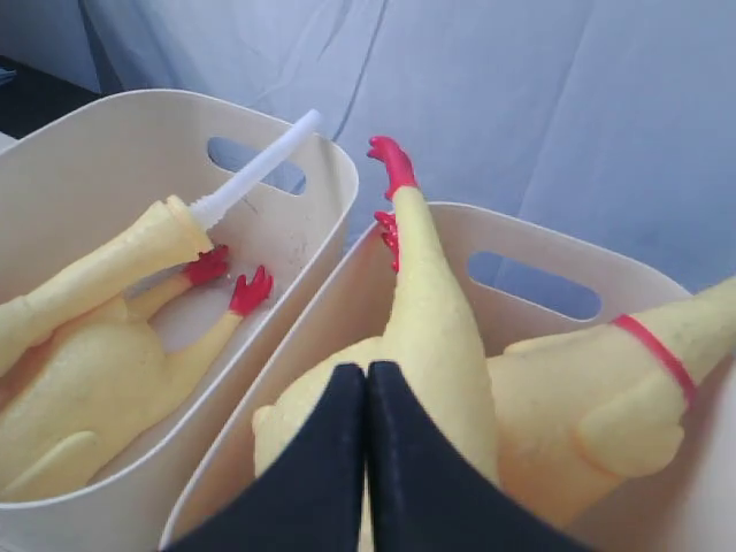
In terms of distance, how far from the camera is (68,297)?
296mm

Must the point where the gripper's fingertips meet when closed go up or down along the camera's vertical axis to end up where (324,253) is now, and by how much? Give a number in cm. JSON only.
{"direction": "up", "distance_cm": 3.1}

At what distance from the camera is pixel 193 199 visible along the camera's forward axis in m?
0.417

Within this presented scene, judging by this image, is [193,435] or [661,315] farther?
[661,315]

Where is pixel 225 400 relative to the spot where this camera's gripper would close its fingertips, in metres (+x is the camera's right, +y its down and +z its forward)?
(-0.054, 0.026, 0.101)

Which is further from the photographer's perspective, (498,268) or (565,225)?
(498,268)

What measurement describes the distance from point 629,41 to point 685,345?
227mm

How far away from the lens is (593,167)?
0.438m

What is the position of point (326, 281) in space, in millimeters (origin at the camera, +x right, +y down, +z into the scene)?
(-20, 15, 279)

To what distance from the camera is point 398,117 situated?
0.499 m

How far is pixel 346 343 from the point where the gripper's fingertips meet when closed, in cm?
18.2

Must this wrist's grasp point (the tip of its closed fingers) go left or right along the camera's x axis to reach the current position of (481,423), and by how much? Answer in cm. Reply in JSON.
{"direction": "right", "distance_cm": 3.8}

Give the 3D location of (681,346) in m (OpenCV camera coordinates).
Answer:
(0.131, 0.040, 0.239)

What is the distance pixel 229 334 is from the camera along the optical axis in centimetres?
39.8

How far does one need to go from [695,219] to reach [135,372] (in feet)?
1.308

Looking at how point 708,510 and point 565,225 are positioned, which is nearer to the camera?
point 708,510

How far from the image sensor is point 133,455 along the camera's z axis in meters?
0.313

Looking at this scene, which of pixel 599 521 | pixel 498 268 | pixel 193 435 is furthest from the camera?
pixel 498 268

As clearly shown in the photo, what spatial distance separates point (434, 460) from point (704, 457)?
0.706ft

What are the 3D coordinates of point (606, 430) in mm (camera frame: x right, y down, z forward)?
(94, 70, 224)

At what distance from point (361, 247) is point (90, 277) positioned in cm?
14.4

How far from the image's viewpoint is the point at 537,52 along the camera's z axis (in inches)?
16.06

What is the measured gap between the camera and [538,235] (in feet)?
1.020

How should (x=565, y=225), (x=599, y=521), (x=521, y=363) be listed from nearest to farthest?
(x=521, y=363), (x=599, y=521), (x=565, y=225)

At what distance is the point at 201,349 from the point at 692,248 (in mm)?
373

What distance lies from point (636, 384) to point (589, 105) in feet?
0.811

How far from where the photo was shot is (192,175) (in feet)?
1.329
